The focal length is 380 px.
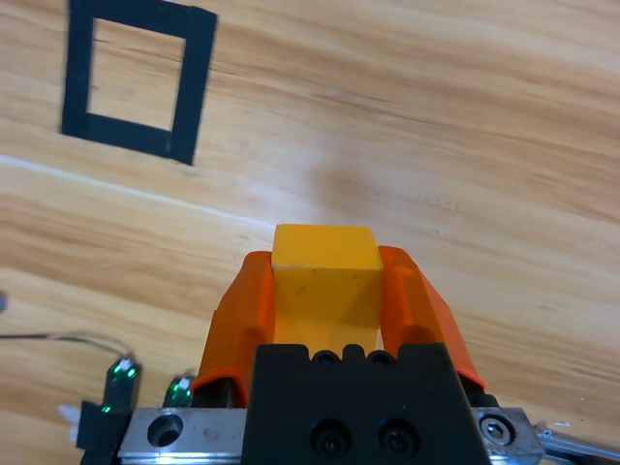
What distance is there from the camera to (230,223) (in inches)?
11.25

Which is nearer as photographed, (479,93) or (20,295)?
(479,93)

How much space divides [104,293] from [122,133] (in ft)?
0.426

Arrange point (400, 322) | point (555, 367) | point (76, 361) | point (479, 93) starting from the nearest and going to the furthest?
point (400, 322) < point (479, 93) < point (555, 367) < point (76, 361)

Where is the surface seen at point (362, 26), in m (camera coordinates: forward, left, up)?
(0.245, -0.034, 0.139)

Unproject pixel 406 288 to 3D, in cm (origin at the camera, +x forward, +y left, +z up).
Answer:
(11.5, -2.9, -1.4)

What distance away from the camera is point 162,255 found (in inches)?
11.66

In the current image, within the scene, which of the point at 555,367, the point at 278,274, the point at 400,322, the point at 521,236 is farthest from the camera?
the point at 555,367

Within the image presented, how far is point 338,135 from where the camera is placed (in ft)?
0.865

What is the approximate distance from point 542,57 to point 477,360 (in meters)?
0.223

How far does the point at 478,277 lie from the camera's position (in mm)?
284

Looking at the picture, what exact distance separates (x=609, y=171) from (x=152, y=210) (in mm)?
328

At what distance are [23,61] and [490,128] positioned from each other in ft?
1.077

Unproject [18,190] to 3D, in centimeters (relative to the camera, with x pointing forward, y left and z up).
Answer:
(29.0, 22.5, 3.9)

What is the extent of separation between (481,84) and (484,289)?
14.6 cm

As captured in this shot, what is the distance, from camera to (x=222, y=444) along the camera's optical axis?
7.2 cm

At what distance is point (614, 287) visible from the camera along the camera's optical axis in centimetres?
27.9

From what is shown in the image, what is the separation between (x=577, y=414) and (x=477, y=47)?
297 millimetres

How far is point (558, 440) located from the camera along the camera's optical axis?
0.312 m

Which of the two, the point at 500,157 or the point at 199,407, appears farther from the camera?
the point at 500,157

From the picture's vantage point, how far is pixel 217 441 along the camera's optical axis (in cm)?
7.3

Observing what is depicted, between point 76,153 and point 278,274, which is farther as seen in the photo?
point 76,153

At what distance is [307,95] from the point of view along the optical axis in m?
0.258
